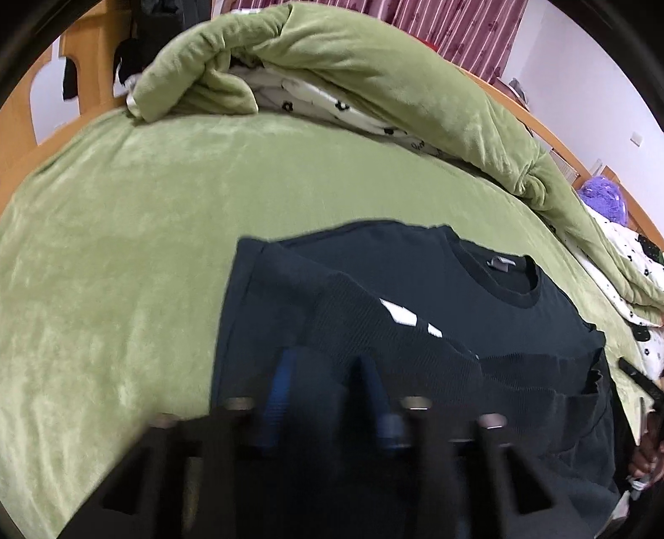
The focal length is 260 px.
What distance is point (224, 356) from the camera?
141mm

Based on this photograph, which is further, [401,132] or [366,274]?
[401,132]

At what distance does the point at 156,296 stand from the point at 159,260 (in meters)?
0.036

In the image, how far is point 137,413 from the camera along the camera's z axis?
0.104 meters

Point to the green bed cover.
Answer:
(120,249)

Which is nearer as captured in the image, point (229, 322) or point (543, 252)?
point (229, 322)

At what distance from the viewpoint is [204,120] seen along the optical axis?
39.1cm

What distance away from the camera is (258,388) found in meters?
0.080

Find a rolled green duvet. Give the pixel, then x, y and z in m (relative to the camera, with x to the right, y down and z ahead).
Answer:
(372,73), at (0.072, -0.343, 0.350)

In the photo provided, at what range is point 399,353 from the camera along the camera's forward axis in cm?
15.2

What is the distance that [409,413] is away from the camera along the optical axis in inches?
2.60

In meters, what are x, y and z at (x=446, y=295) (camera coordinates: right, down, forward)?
(0.103, 0.022, 0.216)

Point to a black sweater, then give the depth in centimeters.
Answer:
[457,291], 22.4 centimeters

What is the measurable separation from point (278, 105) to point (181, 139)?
0.794 ft

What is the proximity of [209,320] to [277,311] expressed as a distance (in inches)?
1.90

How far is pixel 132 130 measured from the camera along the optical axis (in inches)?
12.78

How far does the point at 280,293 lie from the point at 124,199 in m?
0.225

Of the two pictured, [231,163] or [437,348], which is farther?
[231,163]

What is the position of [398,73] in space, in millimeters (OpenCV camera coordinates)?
(118, -349, 349)

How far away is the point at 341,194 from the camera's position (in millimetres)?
294
